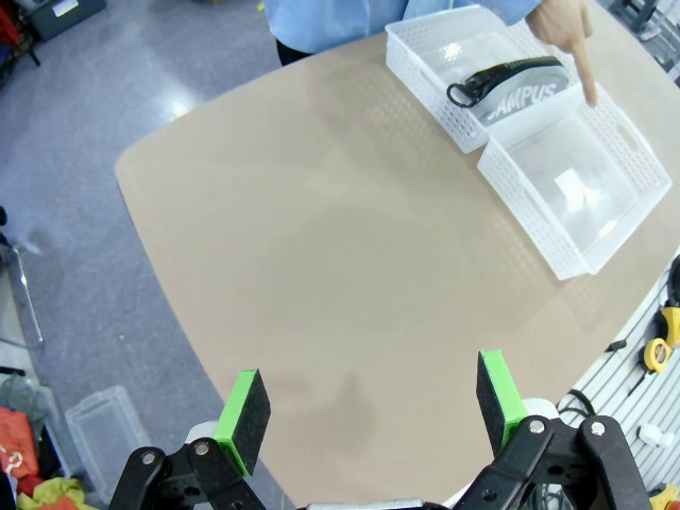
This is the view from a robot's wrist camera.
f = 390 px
depth to the surface at column 80, row 463: 1042 mm
depth of the surface at column 75, row 349: 1207 mm
larger camera distance the surface at column 140, row 295 or the surface at column 659, row 194: the surface at column 140, row 295
Euclidean the surface at column 80, row 463–the surface at column 616, row 386: 1630 mm
the surface at column 616, row 386 camera depth: 557 mm
front-most of the surface at column 114, row 307, the surface at column 587, row 237: the surface at column 587, row 237
